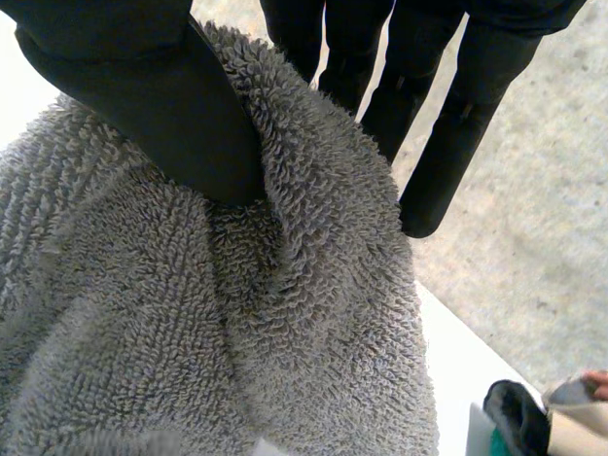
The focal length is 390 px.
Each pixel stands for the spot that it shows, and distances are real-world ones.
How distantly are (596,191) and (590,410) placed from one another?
38.8cm

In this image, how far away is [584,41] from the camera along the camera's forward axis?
521 mm

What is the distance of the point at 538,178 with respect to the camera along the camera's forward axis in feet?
1.850

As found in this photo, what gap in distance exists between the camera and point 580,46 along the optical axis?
0.524 m

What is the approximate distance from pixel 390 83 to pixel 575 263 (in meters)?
0.562

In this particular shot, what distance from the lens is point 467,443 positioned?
37.2cm

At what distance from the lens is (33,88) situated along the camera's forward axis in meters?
0.413

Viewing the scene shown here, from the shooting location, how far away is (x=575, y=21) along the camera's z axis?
0.524 metres

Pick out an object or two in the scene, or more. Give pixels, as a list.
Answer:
- towel (284,325)

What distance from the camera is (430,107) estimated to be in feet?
2.053

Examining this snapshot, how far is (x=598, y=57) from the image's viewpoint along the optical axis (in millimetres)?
516

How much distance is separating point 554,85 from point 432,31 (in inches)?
21.63

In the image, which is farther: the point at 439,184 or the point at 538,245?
the point at 538,245

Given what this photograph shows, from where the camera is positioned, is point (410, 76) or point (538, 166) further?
point (538, 166)

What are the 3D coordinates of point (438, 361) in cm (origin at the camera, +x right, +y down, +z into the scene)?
(16.6, 16.5, 47.4)

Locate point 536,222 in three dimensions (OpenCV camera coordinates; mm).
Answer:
(347, -9, 570)

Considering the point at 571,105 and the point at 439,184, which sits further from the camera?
the point at 571,105

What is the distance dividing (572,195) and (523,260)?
0.113 meters
